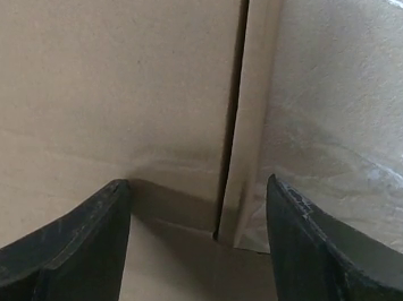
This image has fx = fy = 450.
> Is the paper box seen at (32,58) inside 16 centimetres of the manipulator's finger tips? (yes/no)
Yes
